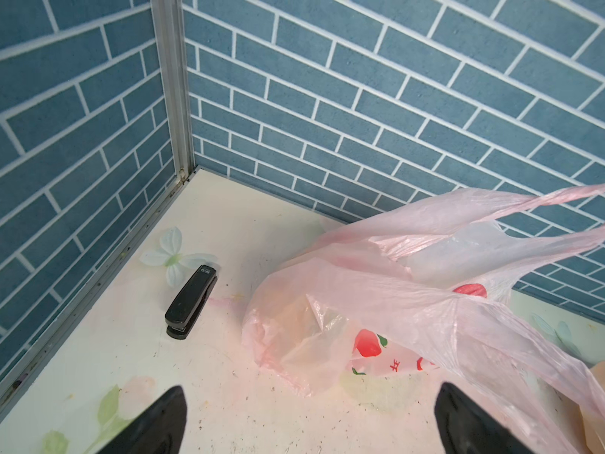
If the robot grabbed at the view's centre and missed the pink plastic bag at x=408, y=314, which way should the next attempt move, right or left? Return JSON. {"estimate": "right"}
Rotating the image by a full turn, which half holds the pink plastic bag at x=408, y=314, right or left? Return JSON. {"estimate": "right"}
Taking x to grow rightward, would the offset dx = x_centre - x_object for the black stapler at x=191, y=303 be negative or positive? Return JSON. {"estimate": "positive"}
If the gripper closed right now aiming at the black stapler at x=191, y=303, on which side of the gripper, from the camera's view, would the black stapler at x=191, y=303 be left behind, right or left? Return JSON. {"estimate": "left"}
